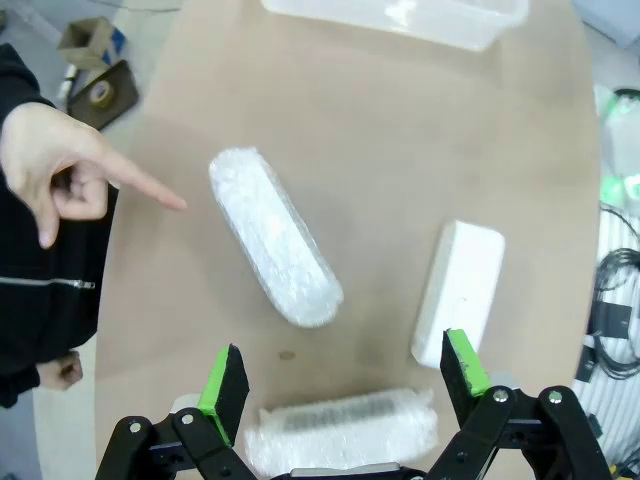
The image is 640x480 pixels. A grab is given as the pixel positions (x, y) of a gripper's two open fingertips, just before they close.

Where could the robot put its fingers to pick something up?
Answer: [[241, 257], [312, 215]]

